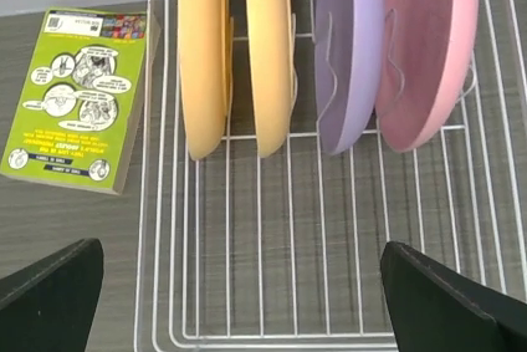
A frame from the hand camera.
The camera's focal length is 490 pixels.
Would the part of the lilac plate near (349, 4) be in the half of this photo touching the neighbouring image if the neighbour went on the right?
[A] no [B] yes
B
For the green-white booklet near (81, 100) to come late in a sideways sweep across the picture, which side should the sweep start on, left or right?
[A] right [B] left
A
